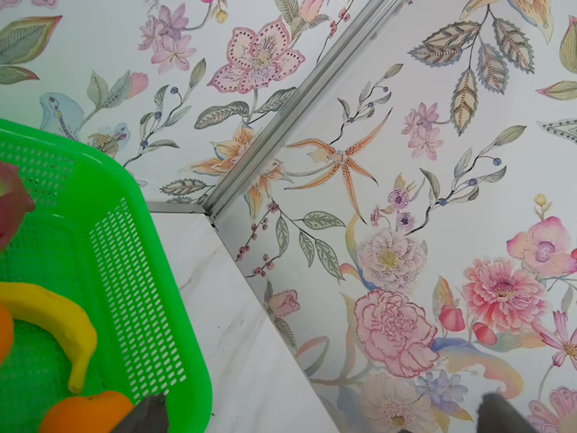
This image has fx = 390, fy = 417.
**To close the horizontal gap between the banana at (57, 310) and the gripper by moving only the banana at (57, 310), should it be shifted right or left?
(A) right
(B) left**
(A)

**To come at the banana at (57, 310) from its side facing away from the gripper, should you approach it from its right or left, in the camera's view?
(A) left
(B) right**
(A)

